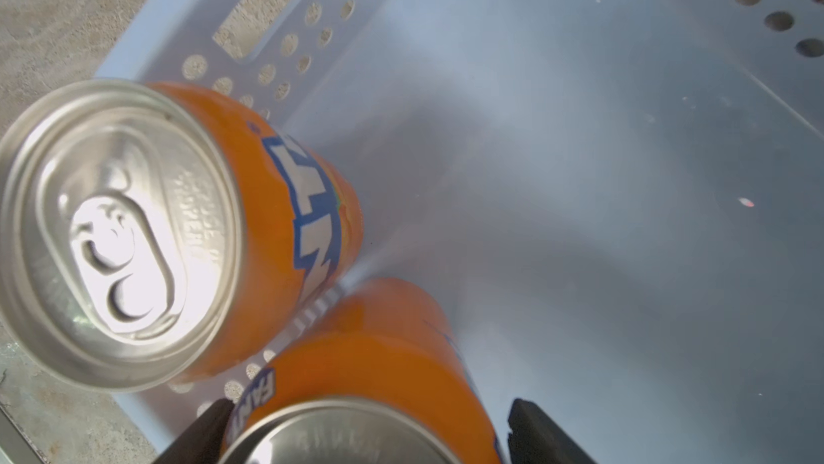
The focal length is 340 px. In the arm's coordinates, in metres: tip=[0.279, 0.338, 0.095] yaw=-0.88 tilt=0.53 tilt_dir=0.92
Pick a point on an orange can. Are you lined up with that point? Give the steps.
Orange can: at (168, 224)
Spot straight below the gripper: (374, 415)
Offset right in the image ≈ -0.034 m
Offset up in the image ≈ 0.048 m
Image right, in the arm's axes = (cos(yaw), sin(yaw)) = (cos(-0.88), sin(-0.88)) = (0.637, -0.771)
Image up, in the arm's axes = (-sin(yaw), cos(yaw)) = (0.771, 0.637)
Move = offset right × image right + offset up × image up = -0.034 × (0.637, -0.771) + 0.048 × (0.771, 0.637) = (0.015, 0.057) m
Target = tip + move = (0.279, 0.338) + (0.015, 0.057) = (0.294, 0.395) m
Length of the move = √(0.015² + 0.057²) = 0.059 m
Lined up (within 0.02 m)? 0.059 ≥ 0.02, so no
